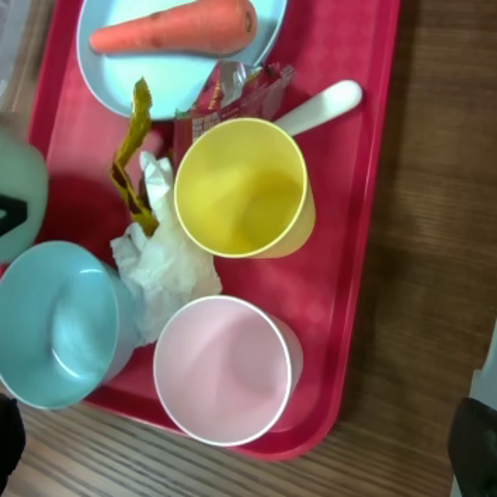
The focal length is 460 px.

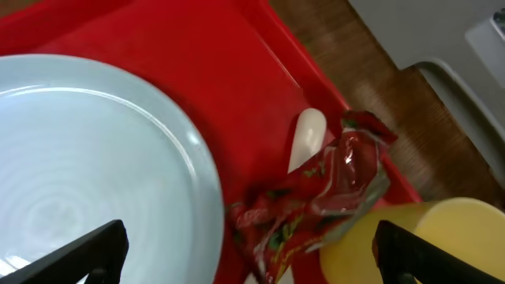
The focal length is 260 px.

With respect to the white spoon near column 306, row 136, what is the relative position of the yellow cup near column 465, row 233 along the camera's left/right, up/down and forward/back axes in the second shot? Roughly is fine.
right by 7 centimeters, then down by 5 centimeters, then back by 5 centimeters
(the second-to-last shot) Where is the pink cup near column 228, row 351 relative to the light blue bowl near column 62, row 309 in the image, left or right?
right
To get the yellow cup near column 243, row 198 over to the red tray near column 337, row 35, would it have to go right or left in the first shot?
right
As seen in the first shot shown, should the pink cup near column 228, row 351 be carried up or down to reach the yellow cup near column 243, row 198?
up
